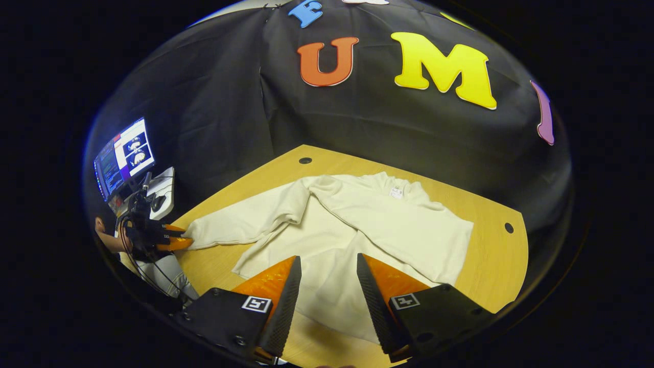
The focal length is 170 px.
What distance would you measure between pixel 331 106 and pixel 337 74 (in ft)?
0.540

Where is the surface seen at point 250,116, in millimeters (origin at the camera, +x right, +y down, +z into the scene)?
(-452, -472, 790)

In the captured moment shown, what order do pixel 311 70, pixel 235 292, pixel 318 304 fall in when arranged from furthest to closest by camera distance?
pixel 311 70 → pixel 318 304 → pixel 235 292

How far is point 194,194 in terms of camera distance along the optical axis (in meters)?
0.833

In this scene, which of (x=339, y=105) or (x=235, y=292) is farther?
(x=339, y=105)

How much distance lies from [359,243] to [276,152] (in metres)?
0.888

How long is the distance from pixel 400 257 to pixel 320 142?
67.2cm

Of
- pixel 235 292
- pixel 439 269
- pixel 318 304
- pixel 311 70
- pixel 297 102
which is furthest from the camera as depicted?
pixel 297 102

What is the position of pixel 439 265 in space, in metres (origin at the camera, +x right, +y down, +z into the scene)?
(0.224, 0.175, 0.239)

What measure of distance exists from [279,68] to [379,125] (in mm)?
621

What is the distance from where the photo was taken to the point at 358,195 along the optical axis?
47.8 cm

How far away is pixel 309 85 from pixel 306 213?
620 millimetres

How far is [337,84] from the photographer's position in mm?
531

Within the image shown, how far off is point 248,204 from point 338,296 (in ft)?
1.320

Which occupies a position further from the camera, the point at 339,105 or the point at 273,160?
the point at 273,160

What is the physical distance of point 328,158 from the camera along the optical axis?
0.708 meters

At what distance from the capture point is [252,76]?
25.91 inches

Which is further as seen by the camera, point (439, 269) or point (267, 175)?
point (267, 175)

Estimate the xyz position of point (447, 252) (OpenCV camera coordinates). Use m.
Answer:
(0.257, 0.157, 0.259)

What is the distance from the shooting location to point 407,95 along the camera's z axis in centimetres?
42.0

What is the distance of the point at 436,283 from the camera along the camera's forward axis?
0.207 m

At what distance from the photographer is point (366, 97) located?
0.508 meters

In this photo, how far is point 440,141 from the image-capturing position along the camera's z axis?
452 mm
